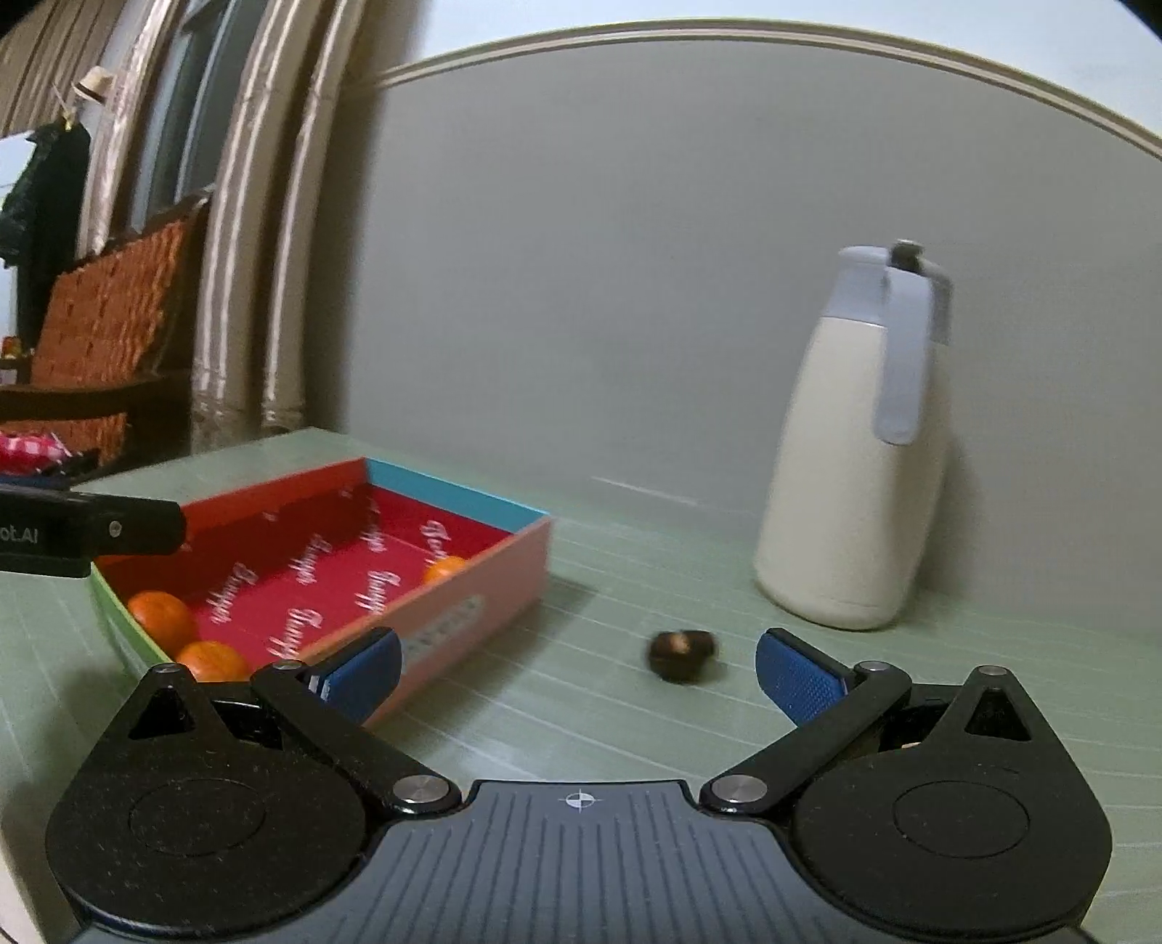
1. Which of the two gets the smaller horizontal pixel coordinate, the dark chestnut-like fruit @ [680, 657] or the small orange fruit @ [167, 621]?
the small orange fruit
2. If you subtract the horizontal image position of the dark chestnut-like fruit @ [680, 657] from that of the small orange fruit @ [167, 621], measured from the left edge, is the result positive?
no
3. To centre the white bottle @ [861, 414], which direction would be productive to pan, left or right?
right
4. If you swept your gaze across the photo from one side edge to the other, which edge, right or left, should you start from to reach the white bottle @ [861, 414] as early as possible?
right
